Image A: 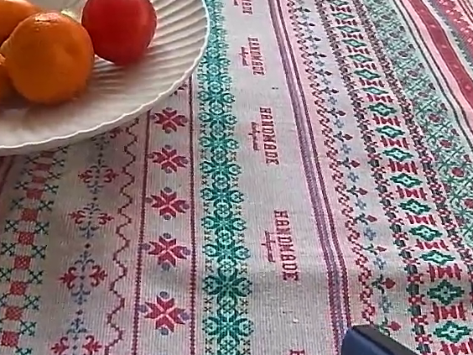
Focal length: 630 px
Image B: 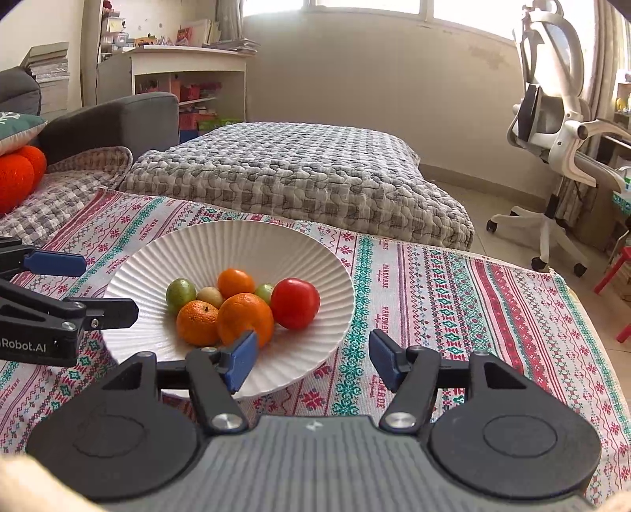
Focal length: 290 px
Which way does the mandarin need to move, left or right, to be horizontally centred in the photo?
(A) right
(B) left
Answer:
(A) right
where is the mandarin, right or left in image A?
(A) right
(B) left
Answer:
(B) left
